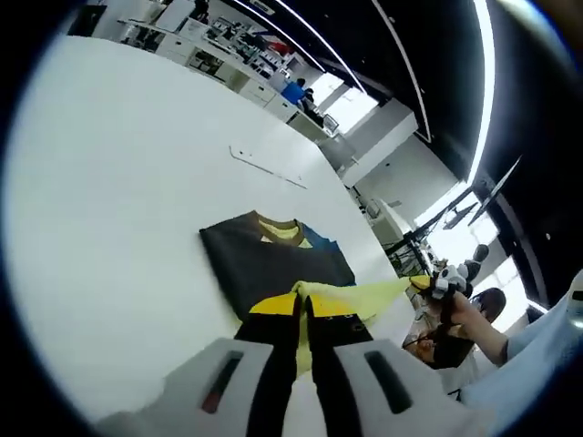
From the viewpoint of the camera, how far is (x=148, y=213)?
19.2cm

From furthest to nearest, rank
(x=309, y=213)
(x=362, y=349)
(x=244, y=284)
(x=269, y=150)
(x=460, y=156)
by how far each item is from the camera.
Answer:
1. (x=460, y=156)
2. (x=269, y=150)
3. (x=309, y=213)
4. (x=244, y=284)
5. (x=362, y=349)

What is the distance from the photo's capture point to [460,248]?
131.11 inches

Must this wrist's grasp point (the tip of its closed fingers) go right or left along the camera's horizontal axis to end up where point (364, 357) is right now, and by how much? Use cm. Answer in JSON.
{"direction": "right", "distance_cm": 2.5}

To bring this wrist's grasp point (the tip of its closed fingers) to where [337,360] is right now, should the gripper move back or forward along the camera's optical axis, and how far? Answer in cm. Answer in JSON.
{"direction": "back", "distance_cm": 7.2}

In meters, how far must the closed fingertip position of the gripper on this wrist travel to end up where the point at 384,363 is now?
0.083

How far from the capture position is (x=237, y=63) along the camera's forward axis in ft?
6.596

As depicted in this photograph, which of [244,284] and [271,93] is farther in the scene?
[271,93]

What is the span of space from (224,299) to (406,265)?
7.456ft

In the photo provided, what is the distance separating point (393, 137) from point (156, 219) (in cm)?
476.0

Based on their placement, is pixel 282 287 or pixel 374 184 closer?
pixel 282 287

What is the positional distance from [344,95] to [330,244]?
653.0 cm

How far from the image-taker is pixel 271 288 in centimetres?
25.9

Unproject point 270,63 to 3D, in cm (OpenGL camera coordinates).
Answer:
(-96.9, 482.2, -467.3)

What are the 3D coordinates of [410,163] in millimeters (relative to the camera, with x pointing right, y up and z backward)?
(2972, 1388, -4474)

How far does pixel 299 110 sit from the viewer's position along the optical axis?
240.1cm

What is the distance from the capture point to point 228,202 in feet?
1.051

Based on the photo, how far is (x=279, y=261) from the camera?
305mm

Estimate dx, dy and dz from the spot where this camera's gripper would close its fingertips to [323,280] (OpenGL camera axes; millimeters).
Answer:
(48, -78, -234)

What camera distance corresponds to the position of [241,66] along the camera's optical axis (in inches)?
78.32

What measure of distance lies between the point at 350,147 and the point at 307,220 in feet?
9.062

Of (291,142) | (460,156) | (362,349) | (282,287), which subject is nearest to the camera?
(362,349)

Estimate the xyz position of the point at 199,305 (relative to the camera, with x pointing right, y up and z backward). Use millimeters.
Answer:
(-113, -102, -178)

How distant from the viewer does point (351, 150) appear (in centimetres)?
289.1

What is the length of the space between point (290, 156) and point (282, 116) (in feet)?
6.426

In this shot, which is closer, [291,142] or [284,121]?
[291,142]

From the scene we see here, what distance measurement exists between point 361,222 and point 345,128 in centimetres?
522.0
